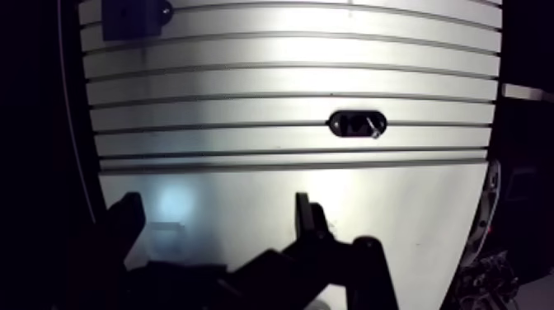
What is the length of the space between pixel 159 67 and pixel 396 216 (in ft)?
1.727

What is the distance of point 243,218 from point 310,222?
18.37 inches

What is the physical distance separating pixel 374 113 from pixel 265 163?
0.210 m

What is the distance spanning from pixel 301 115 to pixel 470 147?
365 mm

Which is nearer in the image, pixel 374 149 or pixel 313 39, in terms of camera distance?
pixel 313 39

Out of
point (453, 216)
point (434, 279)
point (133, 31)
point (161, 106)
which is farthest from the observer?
point (434, 279)

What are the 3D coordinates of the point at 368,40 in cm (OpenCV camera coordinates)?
(15.6, -20.4, 48.0)

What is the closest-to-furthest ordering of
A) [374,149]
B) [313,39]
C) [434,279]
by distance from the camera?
1. [313,39]
2. [374,149]
3. [434,279]

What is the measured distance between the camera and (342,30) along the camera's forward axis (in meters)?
0.472

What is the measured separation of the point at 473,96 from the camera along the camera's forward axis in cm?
51.7

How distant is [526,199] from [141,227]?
2.491 m

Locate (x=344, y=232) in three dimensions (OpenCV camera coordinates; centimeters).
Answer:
(14.0, 13.8, 60.9)

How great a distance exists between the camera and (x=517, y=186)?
1.710 meters

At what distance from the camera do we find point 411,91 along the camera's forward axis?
0.513 m

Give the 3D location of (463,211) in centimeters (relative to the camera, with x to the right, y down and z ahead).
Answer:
(42.0, 10.6, 60.2)

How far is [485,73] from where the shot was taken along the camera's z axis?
499 millimetres

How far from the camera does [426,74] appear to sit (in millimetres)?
502

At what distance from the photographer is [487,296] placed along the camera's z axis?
5.654ft

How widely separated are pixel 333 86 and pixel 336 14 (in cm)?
12.1

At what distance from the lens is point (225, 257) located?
2.055ft

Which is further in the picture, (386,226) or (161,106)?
(386,226)

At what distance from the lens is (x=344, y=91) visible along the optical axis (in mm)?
512

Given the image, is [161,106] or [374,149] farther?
[374,149]
